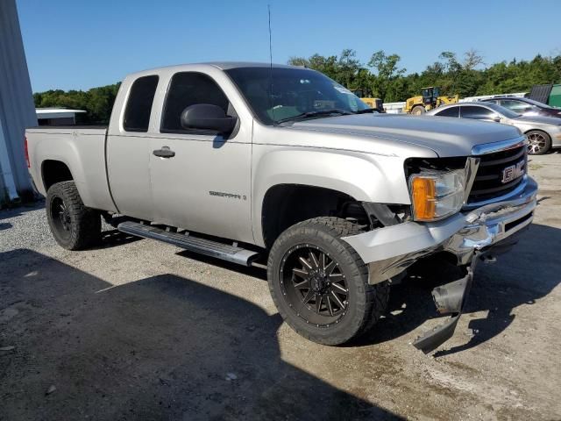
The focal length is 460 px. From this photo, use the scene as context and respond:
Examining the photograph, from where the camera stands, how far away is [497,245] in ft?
10.2

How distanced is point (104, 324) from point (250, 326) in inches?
46.8

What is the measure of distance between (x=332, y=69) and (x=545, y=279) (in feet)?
192

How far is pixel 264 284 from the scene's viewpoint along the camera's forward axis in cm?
443

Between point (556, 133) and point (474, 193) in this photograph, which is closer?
point (474, 193)

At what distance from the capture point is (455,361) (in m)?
3.03

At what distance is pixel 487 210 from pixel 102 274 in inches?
149

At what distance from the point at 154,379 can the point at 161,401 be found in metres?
0.25

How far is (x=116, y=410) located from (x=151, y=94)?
2.96 metres

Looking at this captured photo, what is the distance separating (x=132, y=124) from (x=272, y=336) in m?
2.57

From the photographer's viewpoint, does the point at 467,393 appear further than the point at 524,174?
No

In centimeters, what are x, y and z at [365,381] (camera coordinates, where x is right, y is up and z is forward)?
(52, -105, 285)

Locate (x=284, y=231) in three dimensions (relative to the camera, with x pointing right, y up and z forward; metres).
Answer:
(0.03, -0.16, 3.41)

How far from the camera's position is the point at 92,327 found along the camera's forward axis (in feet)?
12.2

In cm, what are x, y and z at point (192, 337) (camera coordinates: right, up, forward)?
(-66, -95, 350)

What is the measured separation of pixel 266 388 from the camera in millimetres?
2816

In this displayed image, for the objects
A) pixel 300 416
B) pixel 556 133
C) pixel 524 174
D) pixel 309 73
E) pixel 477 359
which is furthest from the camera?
pixel 556 133

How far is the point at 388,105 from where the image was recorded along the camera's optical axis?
3900 cm

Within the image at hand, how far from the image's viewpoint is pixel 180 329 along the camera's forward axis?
363cm

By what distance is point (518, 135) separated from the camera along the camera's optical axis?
360 centimetres

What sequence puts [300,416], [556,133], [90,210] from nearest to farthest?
[300,416], [90,210], [556,133]

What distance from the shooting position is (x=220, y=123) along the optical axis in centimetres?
355
